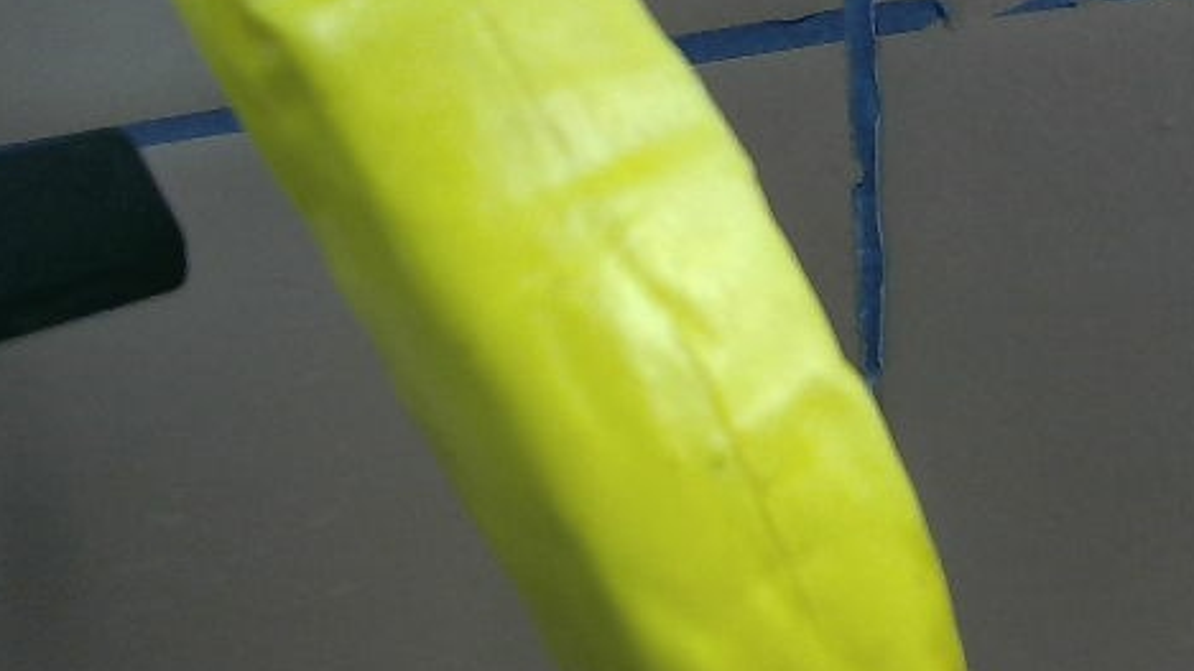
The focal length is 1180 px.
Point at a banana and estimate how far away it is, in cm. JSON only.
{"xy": [519, 179], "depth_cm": 10.9}
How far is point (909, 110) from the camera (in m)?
0.341
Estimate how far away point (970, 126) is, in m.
0.334
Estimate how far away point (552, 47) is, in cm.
11.4
